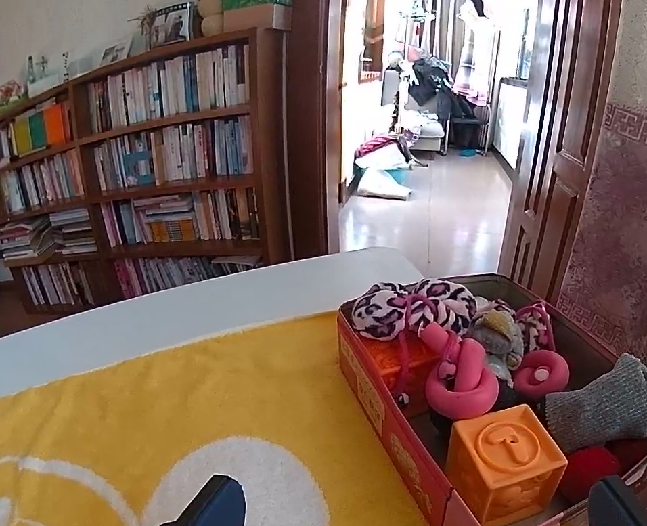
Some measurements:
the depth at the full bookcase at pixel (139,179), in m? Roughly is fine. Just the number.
1.5
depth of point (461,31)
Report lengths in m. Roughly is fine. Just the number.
3.9
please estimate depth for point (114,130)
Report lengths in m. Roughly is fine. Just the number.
1.4
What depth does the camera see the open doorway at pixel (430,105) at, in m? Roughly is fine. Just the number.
4.1
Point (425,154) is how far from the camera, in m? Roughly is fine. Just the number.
4.1
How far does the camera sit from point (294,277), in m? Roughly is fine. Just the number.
0.5
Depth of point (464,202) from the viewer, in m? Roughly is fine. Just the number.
3.0
